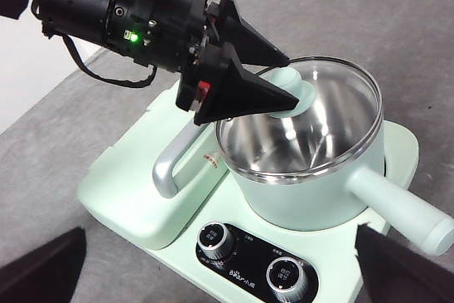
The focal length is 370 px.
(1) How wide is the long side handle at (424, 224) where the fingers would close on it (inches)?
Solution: 1.1 inches
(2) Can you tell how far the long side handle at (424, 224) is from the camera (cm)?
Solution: 26.3 centimeters
